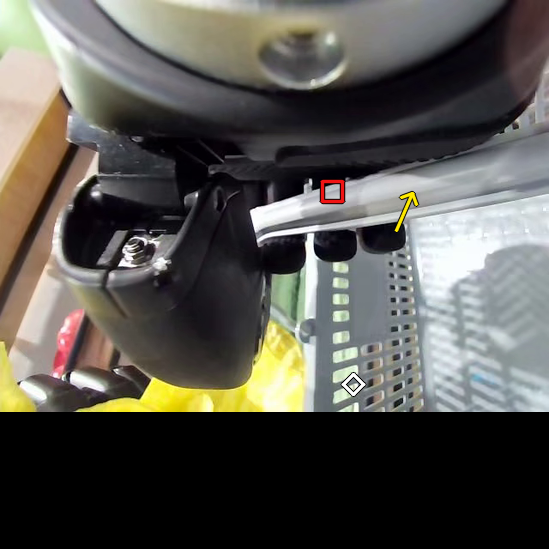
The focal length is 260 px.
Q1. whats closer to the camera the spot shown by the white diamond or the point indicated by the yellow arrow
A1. The point indicated by the yellow arrow

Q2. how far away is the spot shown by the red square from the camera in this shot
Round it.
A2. Around 0.09 m

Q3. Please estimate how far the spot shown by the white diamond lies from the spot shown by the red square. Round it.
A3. Around 0.21 m

